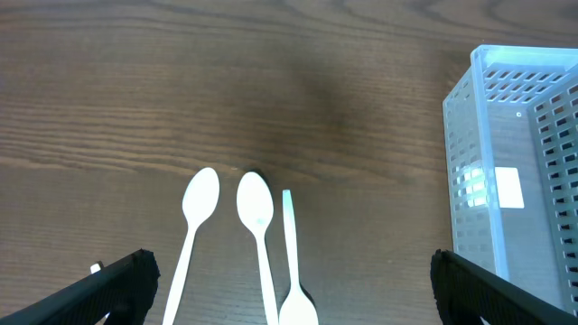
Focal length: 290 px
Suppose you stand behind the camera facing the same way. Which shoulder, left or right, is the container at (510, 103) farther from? left
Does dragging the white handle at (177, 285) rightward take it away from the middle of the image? no
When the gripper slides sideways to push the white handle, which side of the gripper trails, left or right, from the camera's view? right
